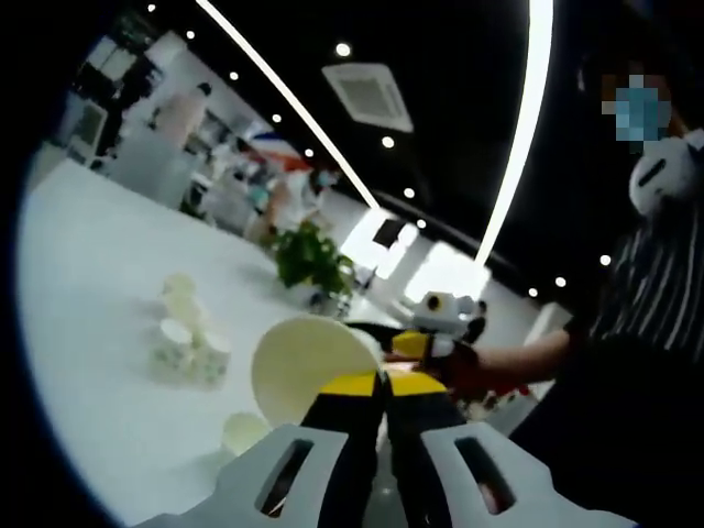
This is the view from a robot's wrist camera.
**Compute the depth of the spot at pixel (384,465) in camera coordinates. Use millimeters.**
319 mm

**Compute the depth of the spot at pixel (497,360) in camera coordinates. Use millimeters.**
321 mm

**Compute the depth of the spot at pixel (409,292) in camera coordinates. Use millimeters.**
5245 mm

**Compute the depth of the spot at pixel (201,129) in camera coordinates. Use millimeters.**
2959 mm

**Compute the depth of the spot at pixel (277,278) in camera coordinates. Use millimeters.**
1049 mm

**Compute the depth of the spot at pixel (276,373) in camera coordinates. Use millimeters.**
104 mm

